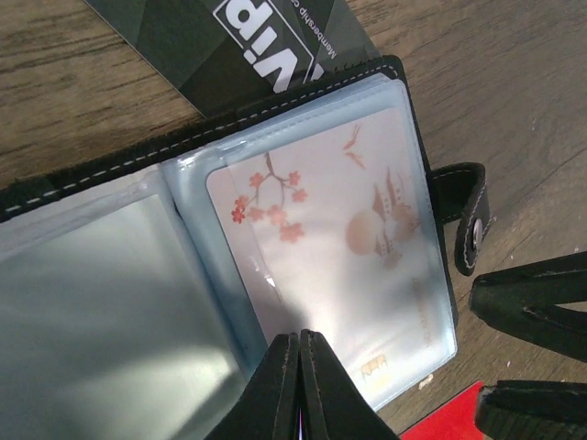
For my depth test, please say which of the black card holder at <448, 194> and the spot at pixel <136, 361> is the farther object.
The black card holder at <448, 194>

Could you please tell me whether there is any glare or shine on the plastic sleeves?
Yes, a soft sheen

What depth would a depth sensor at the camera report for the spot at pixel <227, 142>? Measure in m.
0.080 metres

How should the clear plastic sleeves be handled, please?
Gently, without creasing or puncturing them

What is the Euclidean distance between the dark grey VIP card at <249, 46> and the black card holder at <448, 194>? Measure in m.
0.079 metres

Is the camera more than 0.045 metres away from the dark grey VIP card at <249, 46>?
Yes

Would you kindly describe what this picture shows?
An open black card holder with clear plastic sleeves, one containing a pale card with a floral design, lies on a wooden surface beside a dark VIP membership card, with black gripper fingers and a bit of something red at the edges.

